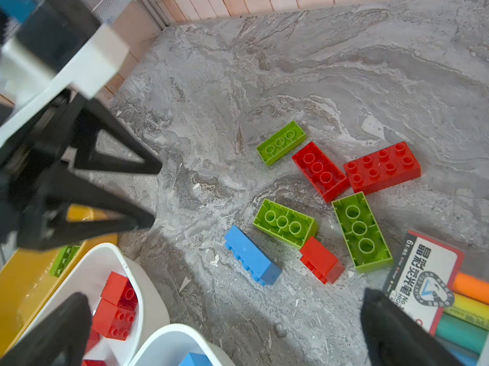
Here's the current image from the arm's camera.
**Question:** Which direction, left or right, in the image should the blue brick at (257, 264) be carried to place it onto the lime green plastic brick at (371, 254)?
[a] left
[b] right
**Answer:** b

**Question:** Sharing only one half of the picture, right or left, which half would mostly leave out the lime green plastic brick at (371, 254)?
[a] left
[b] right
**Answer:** a

